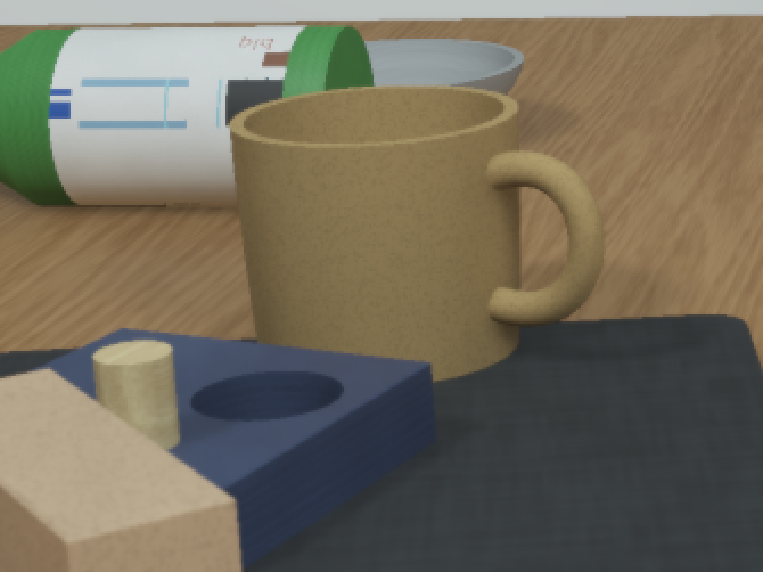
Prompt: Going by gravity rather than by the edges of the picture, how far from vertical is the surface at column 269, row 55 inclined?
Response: 54 degrees

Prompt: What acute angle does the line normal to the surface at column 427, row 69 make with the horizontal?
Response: 38 degrees

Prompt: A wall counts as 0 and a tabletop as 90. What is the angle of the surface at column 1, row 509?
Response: 0 degrees

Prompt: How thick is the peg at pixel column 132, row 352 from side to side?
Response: 1.8 centimetres

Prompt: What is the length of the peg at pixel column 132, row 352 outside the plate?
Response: 2.2 centimetres

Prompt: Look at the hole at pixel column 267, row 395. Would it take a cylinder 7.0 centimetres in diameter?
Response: no

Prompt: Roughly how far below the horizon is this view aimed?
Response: 16 degrees

